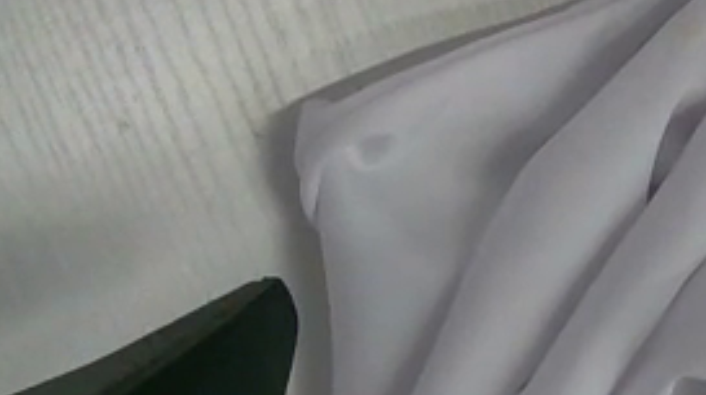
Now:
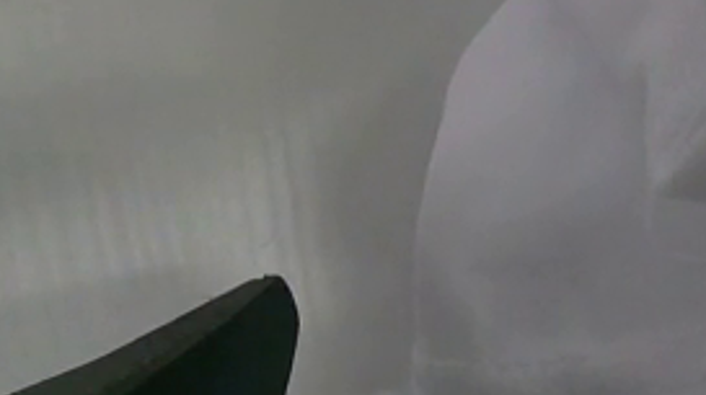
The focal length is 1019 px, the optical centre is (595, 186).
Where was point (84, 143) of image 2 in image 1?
out of view
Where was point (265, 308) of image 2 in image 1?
on the gripper
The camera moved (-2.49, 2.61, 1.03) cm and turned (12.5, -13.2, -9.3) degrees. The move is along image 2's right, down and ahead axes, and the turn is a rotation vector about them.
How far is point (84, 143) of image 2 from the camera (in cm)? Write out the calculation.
Match in image 1: out of view, so can't triangulate
Depth by eye ≈ 18.9 cm
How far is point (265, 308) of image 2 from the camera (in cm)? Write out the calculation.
Match in image 1: it moves with the camera, so can't triangulate
Depth by eye ≈ 13.8 cm
